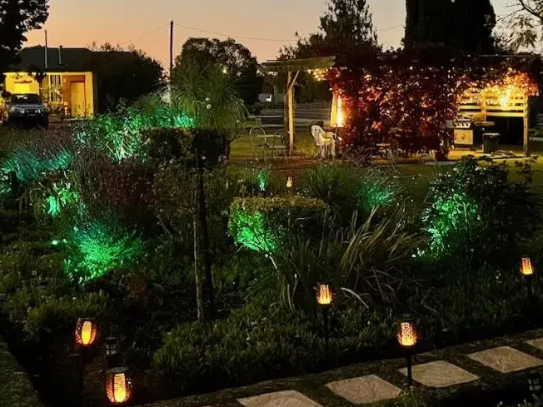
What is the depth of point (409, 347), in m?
3.416
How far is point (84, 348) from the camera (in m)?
3.477
